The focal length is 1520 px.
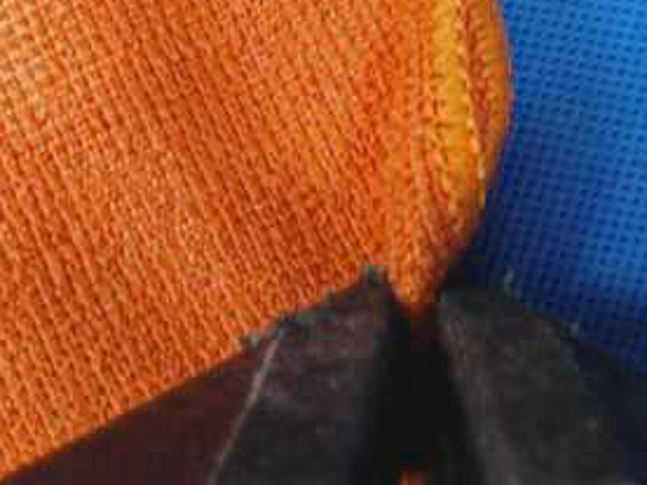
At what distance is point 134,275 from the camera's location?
0.550 ft

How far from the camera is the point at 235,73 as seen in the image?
6.69 inches

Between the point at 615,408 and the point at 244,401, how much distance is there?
0.025 metres

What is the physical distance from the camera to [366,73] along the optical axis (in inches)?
6.62

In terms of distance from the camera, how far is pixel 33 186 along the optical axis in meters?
0.169

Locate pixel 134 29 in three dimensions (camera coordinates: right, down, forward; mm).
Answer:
(-21, -24, 170)

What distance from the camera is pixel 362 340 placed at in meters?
0.123

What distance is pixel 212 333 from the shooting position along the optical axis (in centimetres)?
16.7

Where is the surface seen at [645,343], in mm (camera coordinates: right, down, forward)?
(34, 11, 161)

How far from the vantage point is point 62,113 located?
16.9cm

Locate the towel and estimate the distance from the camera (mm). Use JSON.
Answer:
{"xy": [38, 17], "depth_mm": 170}

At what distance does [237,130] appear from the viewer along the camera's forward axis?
169 mm
